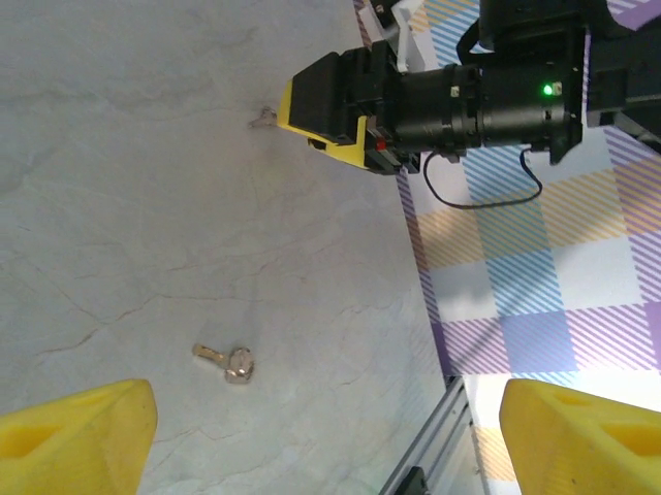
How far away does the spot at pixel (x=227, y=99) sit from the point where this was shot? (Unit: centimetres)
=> Close to 32.3 centimetres.
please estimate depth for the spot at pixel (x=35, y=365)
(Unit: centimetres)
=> Roughly 18.5 centimetres.
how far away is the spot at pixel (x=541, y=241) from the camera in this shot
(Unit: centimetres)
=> 55.8 centimetres or so.
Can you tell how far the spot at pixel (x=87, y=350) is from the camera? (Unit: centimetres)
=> The spot at pixel (x=87, y=350) sits about 20.4 centimetres away.
